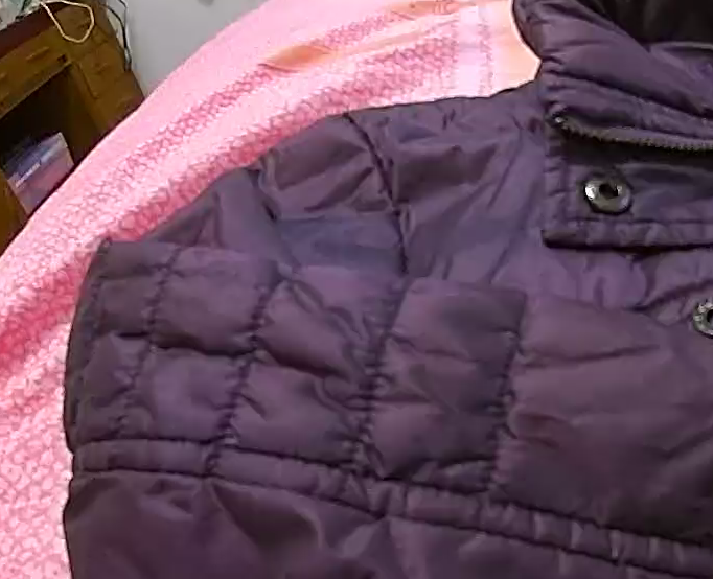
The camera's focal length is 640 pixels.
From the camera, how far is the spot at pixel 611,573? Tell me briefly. Close to 0.098 m.
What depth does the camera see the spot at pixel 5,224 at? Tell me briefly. 1.385 m from the camera.
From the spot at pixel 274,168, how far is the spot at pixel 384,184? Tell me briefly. About 0.044 m apart.
